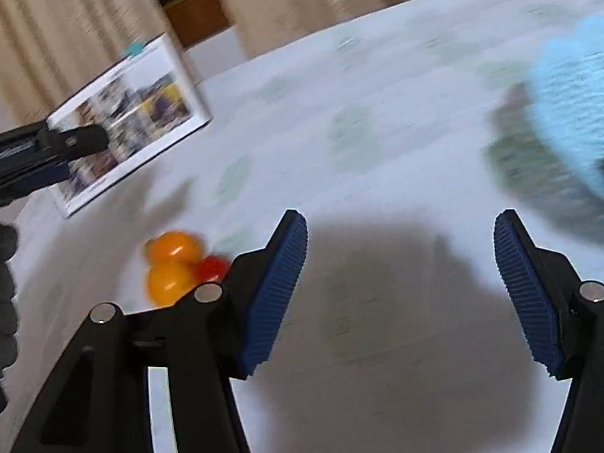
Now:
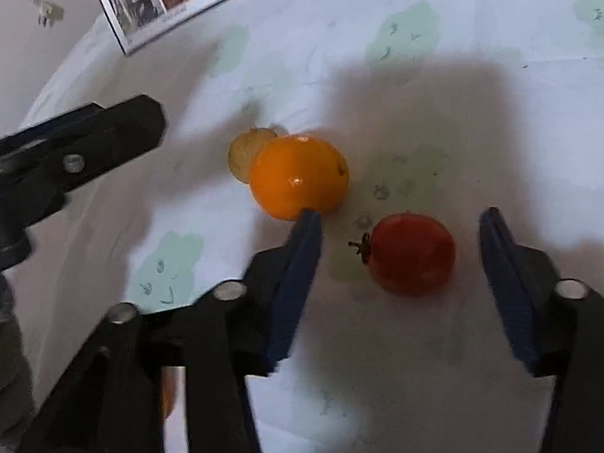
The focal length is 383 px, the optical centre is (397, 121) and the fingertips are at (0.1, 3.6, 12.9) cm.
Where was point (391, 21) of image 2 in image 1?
[228, 170]
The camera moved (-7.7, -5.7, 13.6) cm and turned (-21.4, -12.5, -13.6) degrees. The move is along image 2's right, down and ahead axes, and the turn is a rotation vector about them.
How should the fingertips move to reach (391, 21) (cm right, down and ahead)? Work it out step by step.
Same point in image 1: (228, 170)
Lens distortion: too large to triangulate
Depth by eye ≈ 23.6 cm
Right of the camera = (x - centre x) · depth / focal length = (391 - 397) · 23.6 / 383 = -0.4 cm
Down from the camera = (y - centre y) · depth / focal length = (21 - 121) · 23.6 / 383 = -6.2 cm
From the fingertips = (right, down, depth) - fingertips = (-0.4, -6.2, 23.6) - (0.1, 3.6, 12.9) = (-0.5, -9.8, 10.7) cm
If I closed now, would that point be between the fingertips? no
